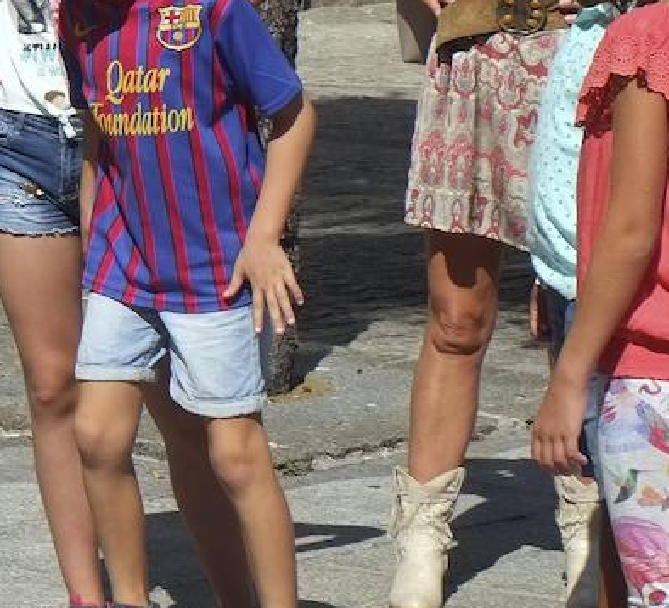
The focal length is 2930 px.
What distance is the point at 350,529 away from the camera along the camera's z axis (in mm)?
6655

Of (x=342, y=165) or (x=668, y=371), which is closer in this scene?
(x=668, y=371)

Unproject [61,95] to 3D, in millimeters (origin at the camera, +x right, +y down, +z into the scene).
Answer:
(-492, -376, 5286)

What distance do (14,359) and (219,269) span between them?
368 centimetres

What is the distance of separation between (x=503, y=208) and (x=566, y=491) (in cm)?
59

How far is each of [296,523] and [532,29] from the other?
145cm

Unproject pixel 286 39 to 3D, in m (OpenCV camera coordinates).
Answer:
(-0.14, -0.76, 8.39)

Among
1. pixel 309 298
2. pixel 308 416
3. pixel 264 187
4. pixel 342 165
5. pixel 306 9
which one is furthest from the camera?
pixel 306 9

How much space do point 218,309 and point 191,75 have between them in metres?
0.40

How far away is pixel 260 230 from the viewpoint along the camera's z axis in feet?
16.0

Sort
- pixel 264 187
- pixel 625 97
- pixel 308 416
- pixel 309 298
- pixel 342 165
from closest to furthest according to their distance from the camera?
pixel 625 97 < pixel 264 187 < pixel 308 416 < pixel 309 298 < pixel 342 165

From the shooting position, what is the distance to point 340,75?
15.9 metres

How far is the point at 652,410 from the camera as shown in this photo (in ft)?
13.9

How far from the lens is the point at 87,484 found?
17.1 ft

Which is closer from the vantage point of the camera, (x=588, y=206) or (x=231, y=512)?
(x=588, y=206)

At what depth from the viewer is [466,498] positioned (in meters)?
6.98

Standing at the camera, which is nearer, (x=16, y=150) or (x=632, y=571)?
(x=632, y=571)

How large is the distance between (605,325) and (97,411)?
1199 mm

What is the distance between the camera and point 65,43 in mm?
5048

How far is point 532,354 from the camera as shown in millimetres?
8848

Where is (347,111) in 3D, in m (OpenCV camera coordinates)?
(0.06, -0.94, 14.39)

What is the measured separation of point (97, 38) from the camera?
4989 mm

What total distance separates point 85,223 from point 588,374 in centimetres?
127
